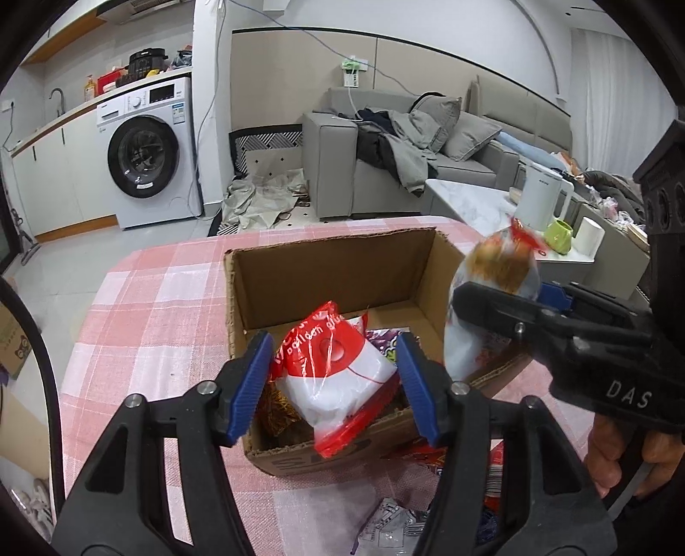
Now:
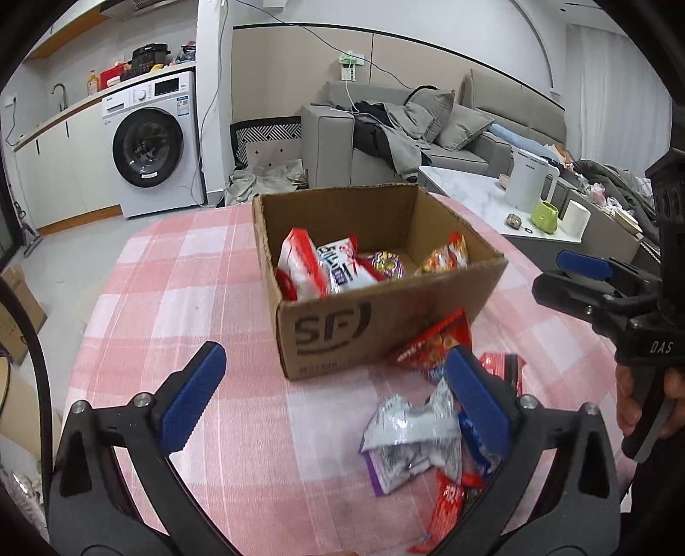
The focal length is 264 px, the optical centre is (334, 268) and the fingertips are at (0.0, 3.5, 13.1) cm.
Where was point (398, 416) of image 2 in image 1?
[396, 535]
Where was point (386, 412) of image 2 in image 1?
[381, 531]
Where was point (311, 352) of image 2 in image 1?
[297, 467]
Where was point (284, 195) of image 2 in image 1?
[265, 249]
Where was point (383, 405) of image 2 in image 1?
[380, 515]
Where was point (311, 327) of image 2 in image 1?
[293, 461]
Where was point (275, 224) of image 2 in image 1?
[255, 284]
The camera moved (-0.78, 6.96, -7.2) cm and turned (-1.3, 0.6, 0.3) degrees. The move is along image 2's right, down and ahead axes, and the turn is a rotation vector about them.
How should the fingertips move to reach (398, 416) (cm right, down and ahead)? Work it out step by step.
In image 1: (396, 535)
Lens distortion: too large to triangulate
Estimated depth ≈ 18.8 cm
Right of the camera ≈ 5.2 cm
Down from the camera ≈ 12.3 cm
Offset = (right, down, depth) - fingertips = (5.2, 12.3, 18.8) - (0.0, 3.5, 13.1) = (5.2, 8.8, 5.7) cm
Would the fingertips close on that exact spot? no
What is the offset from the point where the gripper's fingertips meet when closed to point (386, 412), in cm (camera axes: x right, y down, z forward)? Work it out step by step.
In image 1: (381, 531)
Lens distortion: too large to triangulate
Estimated depth ≈ 19.8 cm
Right of the camera ≈ 4.5 cm
Down from the camera ≈ 12.3 cm
Offset = (right, down, depth) - fingertips = (4.5, 12.3, 19.8) - (0.0, 3.5, 13.1) = (4.5, 8.8, 6.7) cm
Would the fingertips close on that exact spot? no
